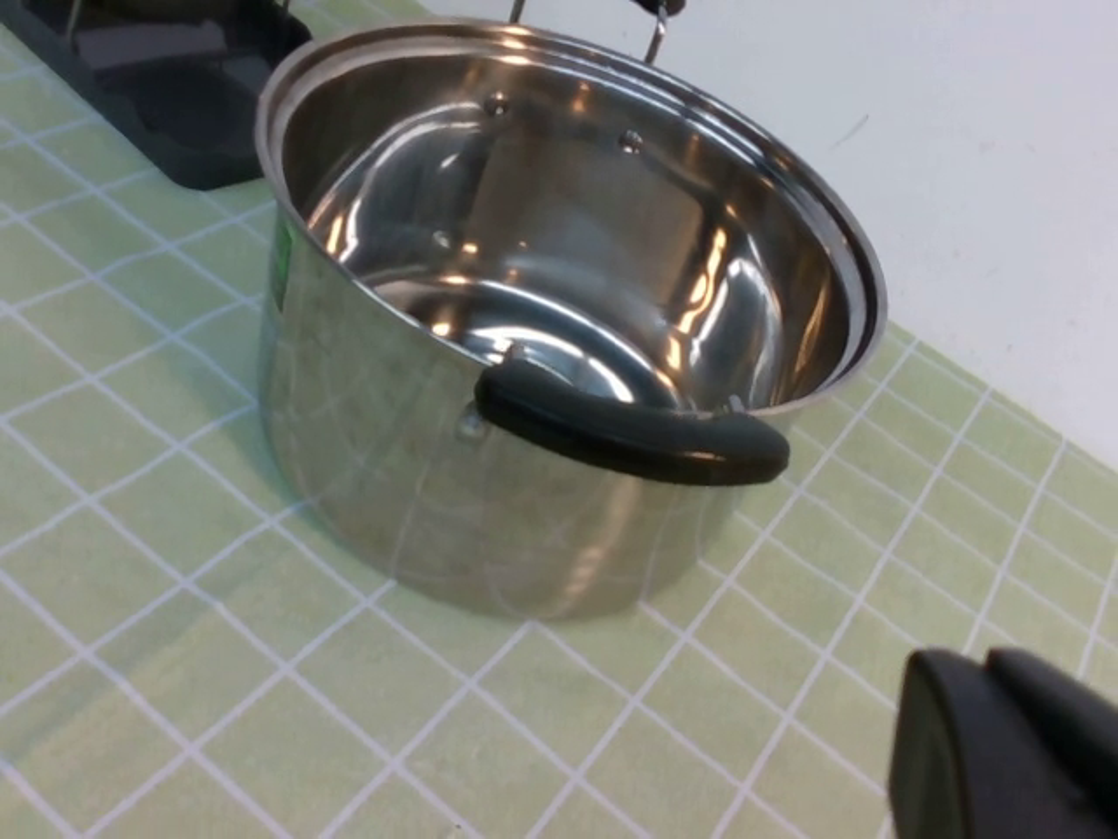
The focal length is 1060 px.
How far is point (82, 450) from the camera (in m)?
0.392
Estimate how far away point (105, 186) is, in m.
0.494
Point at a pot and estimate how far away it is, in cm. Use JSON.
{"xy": [565, 296], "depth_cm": 52.9}
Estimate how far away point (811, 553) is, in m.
0.479
